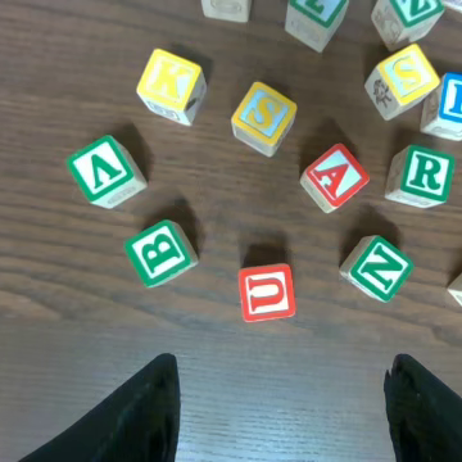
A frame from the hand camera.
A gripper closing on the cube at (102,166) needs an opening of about 3 cm.
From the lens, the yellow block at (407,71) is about 25 cm away.
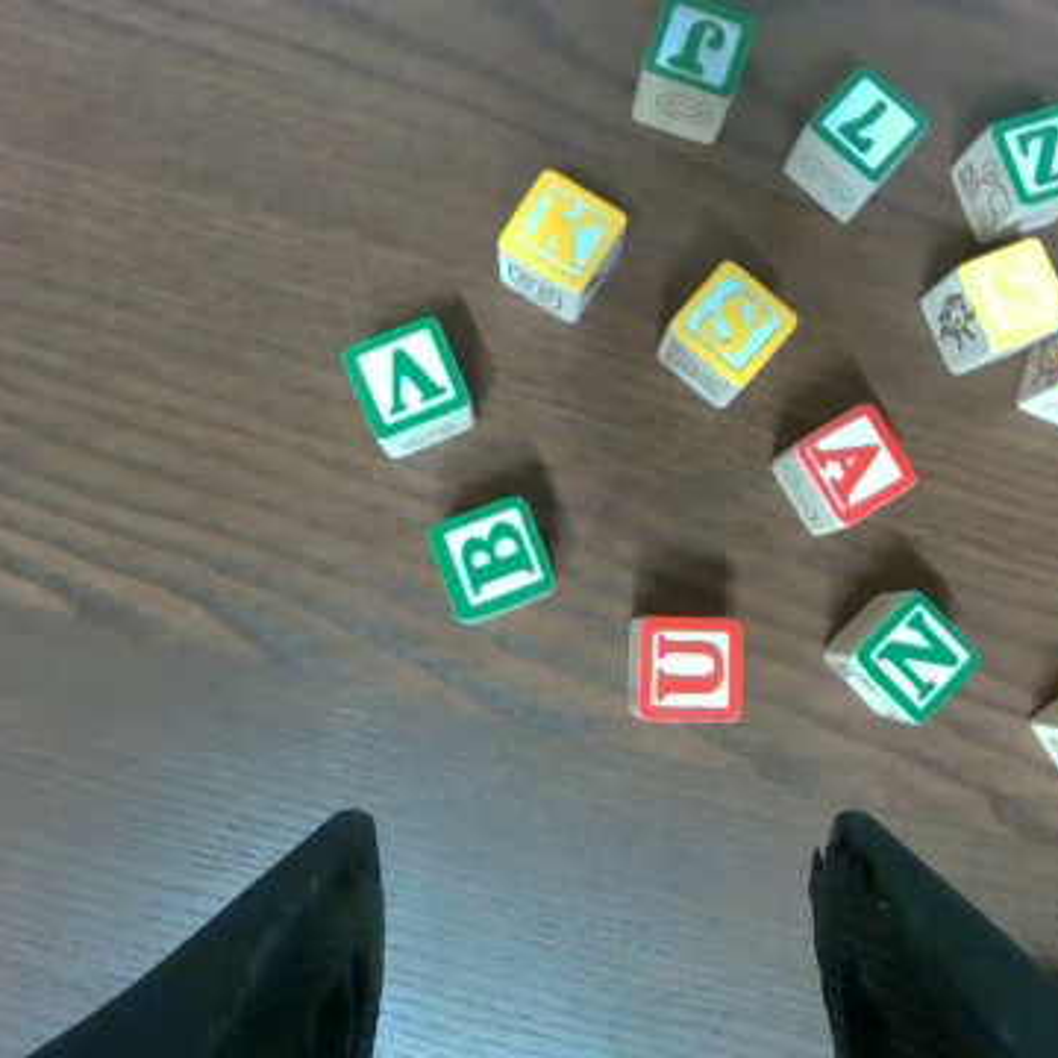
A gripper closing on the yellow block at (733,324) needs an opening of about 3 cm.
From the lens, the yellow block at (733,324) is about 29 cm away.
